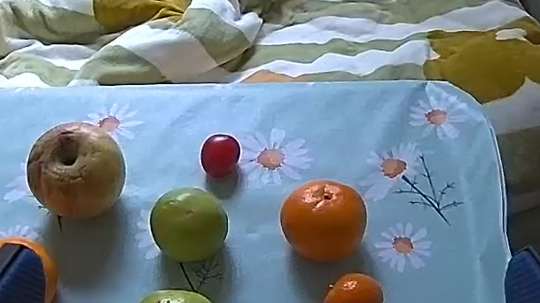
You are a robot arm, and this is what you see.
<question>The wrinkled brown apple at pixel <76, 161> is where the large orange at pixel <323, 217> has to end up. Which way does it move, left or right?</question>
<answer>left</answer>
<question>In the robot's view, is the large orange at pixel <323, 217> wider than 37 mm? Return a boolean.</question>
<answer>True</answer>
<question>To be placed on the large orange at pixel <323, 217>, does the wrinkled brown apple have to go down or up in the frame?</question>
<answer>down</answer>
